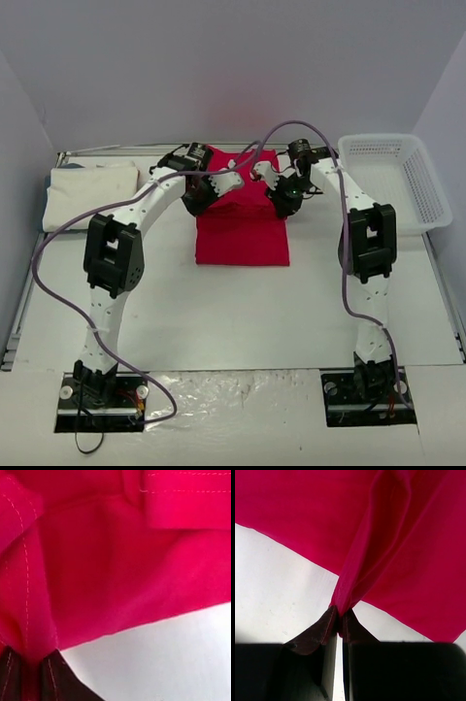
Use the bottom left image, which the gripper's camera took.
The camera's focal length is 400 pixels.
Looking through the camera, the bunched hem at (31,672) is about 14 cm away.
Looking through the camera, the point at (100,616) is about 18 cm away.
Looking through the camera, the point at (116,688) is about 22 cm away.
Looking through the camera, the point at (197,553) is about 18 cm away.
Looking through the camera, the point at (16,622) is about 15 cm away.
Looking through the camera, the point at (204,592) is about 19 cm away.
